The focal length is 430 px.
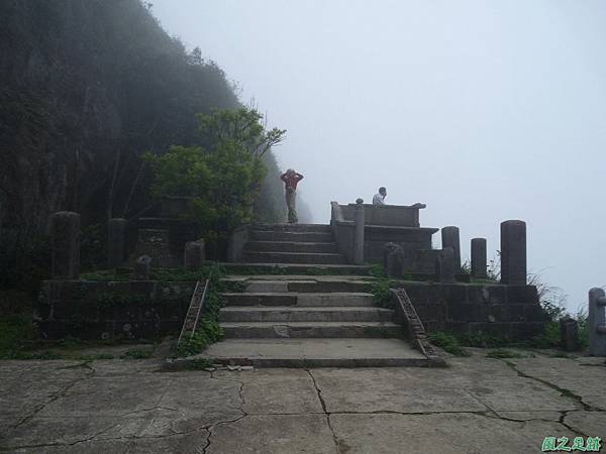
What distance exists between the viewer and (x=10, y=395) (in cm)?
407

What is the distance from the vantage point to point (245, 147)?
11.6 metres

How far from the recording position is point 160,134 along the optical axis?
1627 centimetres

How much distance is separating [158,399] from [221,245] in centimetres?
591

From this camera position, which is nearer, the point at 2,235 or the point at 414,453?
the point at 414,453

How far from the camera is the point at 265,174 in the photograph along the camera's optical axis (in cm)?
996

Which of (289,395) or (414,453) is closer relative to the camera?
(414,453)

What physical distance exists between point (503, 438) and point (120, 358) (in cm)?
459

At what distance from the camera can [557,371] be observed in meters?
5.37

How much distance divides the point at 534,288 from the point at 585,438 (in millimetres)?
4947

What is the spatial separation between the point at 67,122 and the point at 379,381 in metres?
12.9

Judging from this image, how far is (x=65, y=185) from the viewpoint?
13117 mm

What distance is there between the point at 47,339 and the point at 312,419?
16.5 ft

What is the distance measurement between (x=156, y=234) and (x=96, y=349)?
3.38 meters

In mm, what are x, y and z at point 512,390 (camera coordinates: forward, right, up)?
(4438, 2140, -1676)

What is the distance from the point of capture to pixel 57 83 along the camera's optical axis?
13.3 m

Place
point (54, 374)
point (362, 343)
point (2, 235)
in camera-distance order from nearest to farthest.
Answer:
point (54, 374) → point (362, 343) → point (2, 235)

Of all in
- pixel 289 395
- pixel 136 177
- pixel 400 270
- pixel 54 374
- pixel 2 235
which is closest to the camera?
pixel 289 395

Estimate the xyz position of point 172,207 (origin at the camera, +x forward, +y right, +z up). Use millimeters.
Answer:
(11000, -3310, 498)

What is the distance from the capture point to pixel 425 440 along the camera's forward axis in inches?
125

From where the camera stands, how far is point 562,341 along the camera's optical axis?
709cm

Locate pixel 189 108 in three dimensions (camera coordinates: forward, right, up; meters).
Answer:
(16.73, -4.38, 4.57)
